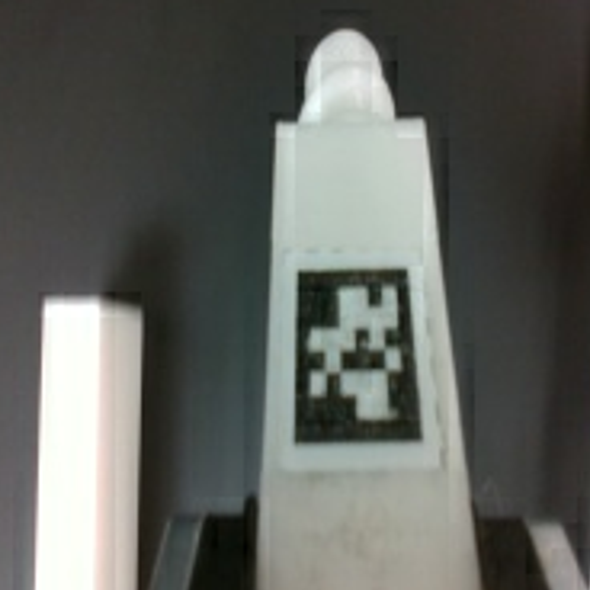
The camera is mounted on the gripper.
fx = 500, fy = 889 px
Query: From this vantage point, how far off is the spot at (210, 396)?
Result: 197 millimeters
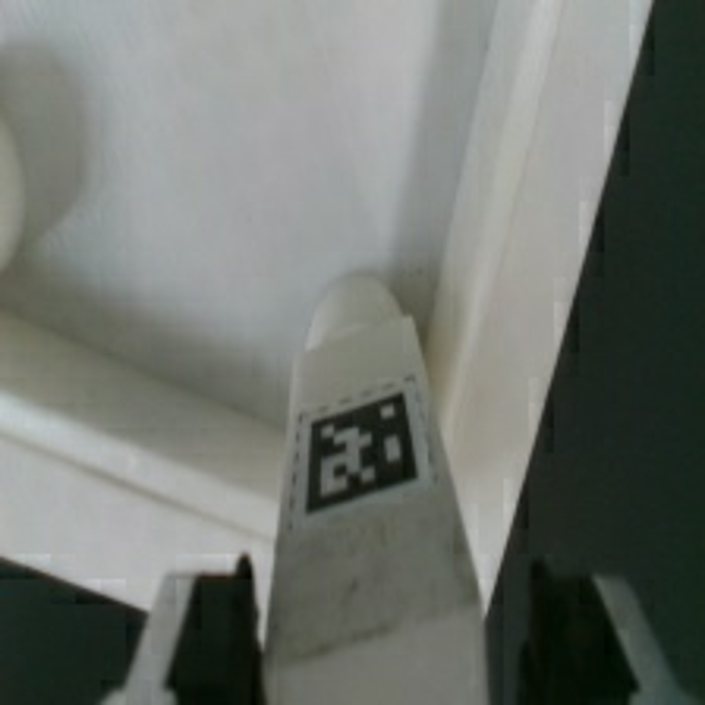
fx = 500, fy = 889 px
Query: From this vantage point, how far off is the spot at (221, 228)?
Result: 147 millimeters
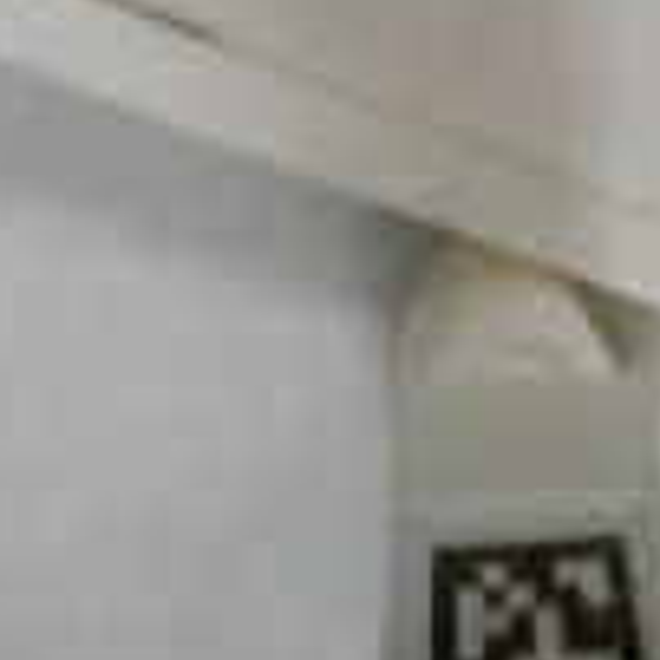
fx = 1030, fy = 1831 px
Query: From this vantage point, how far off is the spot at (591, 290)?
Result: 147 millimeters
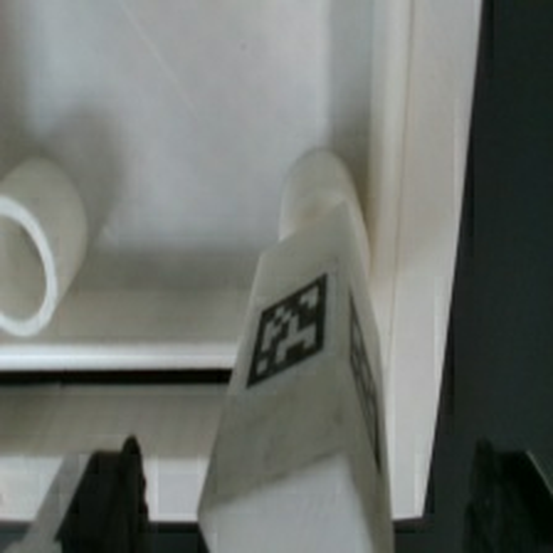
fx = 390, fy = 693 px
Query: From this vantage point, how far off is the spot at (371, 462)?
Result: 86 millimeters
